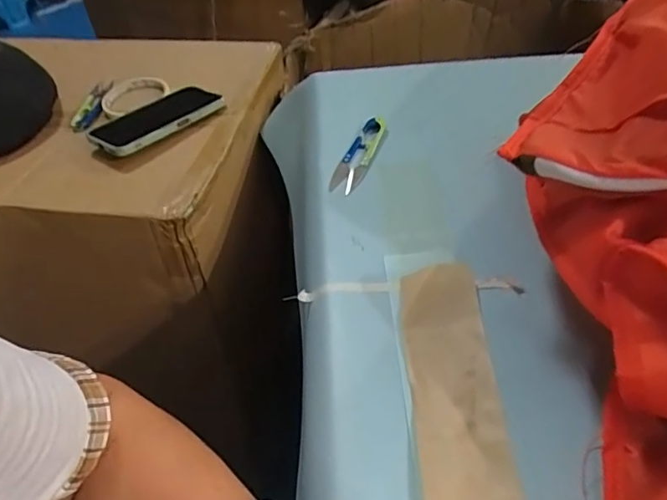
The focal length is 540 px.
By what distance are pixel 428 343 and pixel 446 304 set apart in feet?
0.10

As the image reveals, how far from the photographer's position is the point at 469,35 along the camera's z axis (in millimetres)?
1050

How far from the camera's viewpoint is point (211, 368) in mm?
692

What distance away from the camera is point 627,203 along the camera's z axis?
1.026 feet

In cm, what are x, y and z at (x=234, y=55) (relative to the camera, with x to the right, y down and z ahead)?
(-14.2, -28.0, 76.4)

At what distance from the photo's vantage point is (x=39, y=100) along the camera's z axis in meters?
0.65

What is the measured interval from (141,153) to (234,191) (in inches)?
4.36

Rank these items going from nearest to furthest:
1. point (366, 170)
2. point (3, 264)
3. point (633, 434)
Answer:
point (633, 434) < point (366, 170) < point (3, 264)

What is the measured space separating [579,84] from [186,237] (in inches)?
14.58

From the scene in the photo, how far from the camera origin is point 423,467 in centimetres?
31.8

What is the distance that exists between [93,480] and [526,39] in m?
1.03

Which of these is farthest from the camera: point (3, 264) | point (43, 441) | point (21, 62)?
point (21, 62)

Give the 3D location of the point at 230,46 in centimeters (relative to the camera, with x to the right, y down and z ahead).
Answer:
(-14.5, -28.7, 74.9)

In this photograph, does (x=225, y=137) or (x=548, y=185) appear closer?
(x=548, y=185)

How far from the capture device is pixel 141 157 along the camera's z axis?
0.58 m

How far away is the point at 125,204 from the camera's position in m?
0.52

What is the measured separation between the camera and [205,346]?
0.68m

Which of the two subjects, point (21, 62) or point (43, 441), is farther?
point (21, 62)

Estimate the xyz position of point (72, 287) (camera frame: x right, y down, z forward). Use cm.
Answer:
(-29.4, 4.2, 59.1)

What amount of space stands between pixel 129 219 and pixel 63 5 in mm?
1625

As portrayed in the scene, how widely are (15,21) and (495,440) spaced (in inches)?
78.47

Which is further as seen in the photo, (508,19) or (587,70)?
(508,19)

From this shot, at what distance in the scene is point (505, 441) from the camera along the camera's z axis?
0.33m
